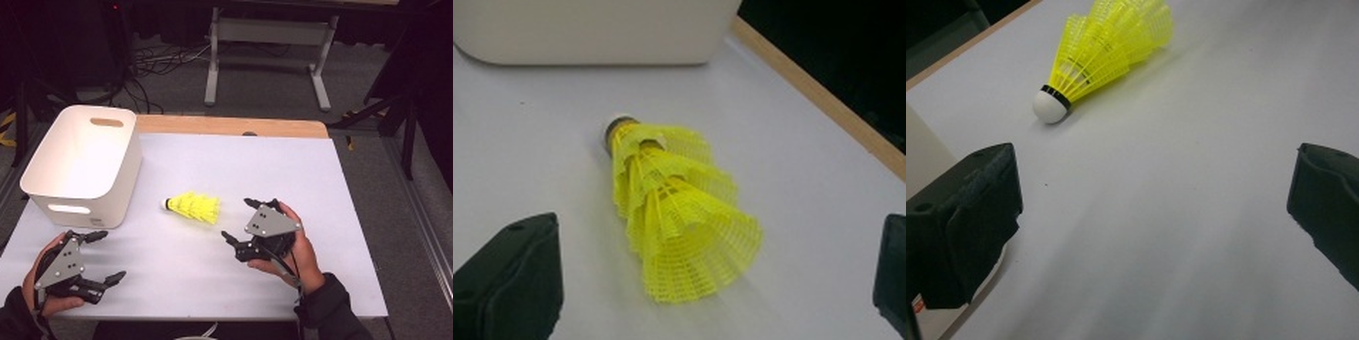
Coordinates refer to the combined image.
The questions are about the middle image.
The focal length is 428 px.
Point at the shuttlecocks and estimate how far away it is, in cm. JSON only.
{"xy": [683, 219], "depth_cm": 20.3}
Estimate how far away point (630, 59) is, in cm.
36.4
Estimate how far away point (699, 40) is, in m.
0.39
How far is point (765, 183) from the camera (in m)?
0.33
